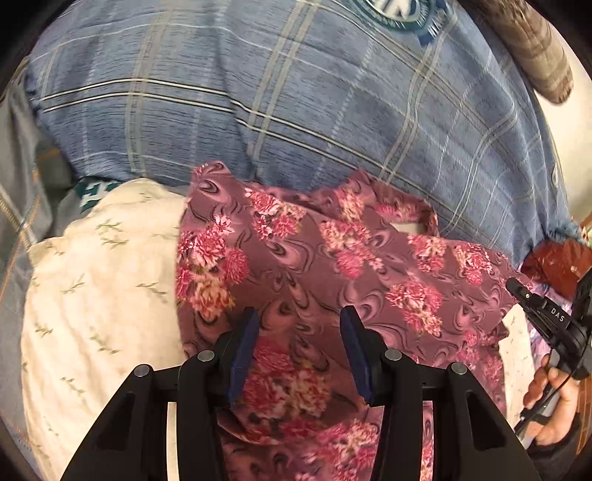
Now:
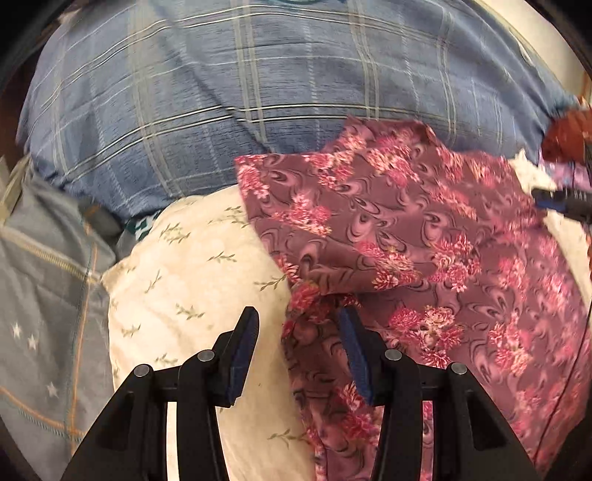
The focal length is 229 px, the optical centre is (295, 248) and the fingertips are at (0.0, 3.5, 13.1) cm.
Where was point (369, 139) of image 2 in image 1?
[368, 204]
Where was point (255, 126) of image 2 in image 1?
[252, 135]
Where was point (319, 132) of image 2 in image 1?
[319, 172]
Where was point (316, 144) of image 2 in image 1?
[309, 183]
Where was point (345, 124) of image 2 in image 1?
[351, 177]
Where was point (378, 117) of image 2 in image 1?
[389, 182]
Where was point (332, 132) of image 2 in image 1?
[333, 178]
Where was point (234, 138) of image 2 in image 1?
[222, 139]
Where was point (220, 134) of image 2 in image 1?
[210, 127]
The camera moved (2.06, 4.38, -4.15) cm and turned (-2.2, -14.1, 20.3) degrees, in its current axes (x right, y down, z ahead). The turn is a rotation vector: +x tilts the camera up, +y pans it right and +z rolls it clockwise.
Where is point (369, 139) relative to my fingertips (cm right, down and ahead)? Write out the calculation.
Same point in image 1: (368, 204)
Lens distortion: too large to triangulate
Estimated depth ≈ 26.9 cm
Right of the camera ≈ 9.9 cm
Down from the camera ≈ -14.5 cm
From the fingertips = (right, down, depth) - fingertips = (9.9, -14.5, 26.9) - (0.0, 3.5, 13.1) = (9.9, -18.0, 13.8) cm
Between the fingers? no
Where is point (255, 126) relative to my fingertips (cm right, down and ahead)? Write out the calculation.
Same point in image 1: (252, 135)
Lens distortion: too large to triangulate
Estimated depth ≈ 27.1 cm
Right of the camera ≈ -5.4 cm
Down from the camera ≈ -16.3 cm
From the fingertips = (right, down, depth) - fingertips = (-5.4, -16.3, 27.1) - (0.0, 3.5, 13.1) = (-5.4, -19.8, 14.0) cm
Between the fingers? no
